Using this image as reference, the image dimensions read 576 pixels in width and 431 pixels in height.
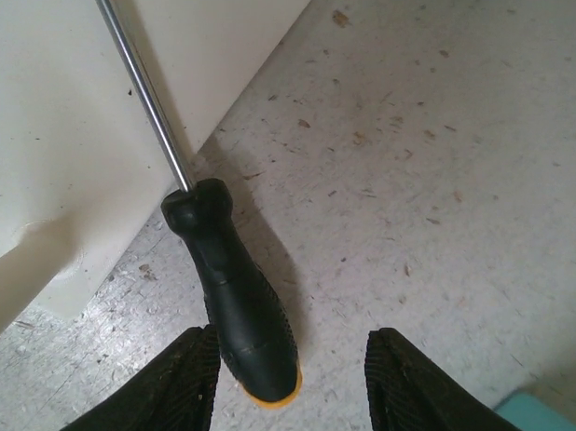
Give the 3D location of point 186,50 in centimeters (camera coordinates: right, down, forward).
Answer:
(-3.2, -5.2, 11.4)

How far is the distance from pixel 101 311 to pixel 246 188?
7.5 centimetres

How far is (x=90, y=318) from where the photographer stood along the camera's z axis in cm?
14.3

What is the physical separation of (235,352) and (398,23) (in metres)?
0.140

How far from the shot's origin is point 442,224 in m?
0.167

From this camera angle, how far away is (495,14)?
0.484 ft

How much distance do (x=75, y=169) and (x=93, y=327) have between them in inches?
2.62

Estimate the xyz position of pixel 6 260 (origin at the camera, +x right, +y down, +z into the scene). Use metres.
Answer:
(-0.081, 0.013, 0.104)

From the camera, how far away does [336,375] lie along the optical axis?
175mm

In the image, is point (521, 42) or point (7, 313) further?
point (521, 42)

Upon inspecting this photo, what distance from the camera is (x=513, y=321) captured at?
191 millimetres

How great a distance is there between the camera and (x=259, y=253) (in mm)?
152

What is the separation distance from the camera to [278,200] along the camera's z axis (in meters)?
0.148

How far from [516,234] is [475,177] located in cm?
4.1

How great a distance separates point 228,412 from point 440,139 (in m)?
0.157

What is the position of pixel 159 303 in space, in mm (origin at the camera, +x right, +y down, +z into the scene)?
(-52, 36, 148)

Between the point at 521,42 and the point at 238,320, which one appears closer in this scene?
the point at 238,320

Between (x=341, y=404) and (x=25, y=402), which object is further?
(x=341, y=404)

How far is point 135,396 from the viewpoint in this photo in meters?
0.058

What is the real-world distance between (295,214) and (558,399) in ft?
0.678

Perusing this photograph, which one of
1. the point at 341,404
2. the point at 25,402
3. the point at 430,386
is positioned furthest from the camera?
the point at 341,404

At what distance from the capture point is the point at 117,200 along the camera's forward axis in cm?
12.0

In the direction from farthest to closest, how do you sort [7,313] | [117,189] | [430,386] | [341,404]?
[341,404] → [117,189] → [7,313] → [430,386]
